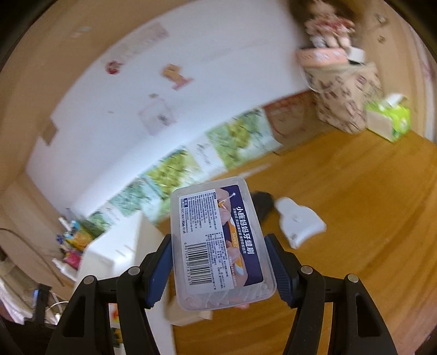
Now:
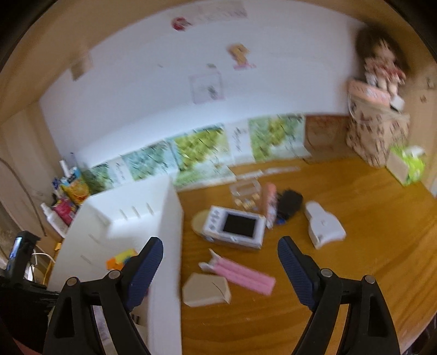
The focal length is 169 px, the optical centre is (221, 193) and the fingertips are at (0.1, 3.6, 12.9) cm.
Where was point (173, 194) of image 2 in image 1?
[149, 227]
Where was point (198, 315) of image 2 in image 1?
[188, 333]
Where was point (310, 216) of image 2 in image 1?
[281, 215]
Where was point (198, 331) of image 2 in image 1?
[190, 347]
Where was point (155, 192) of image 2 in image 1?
[134, 229]
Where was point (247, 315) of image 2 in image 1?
[230, 329]
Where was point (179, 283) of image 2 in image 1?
[166, 306]
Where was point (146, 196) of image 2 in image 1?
[132, 234]
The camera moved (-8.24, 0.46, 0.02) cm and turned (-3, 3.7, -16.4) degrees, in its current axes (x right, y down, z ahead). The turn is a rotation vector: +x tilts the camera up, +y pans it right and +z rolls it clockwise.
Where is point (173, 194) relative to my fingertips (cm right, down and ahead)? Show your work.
Same point in image 1: (149, 227)
Lens distortion: too large to triangulate
Depth ≈ 28.9 cm
Right of the camera ≈ -8.4 cm
Down from the camera ≈ 0.3 cm
From the fingertips = (right, down, depth) − fingertips = (-8.4, 0.3, 28.9) − (0.1, 3.6, 12.9) = (-8.5, -3.3, 16.0) cm
Is that point where the fingertips would close? no
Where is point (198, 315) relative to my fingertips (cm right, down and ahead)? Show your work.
Same point in image 1: (188, 333)
Lens distortion: too large to triangulate
Depth ≈ 18.2 cm
Right of the camera ≈ -3.1 cm
Down from the camera ≈ 16.5 cm
From the fingertips = (right, down, depth) − fingertips = (-3.1, 16.5, 18.2) − (0.1, 3.6, 12.9) = (-3.2, 12.9, 5.3) cm
Is that point where the fingertips would close? no
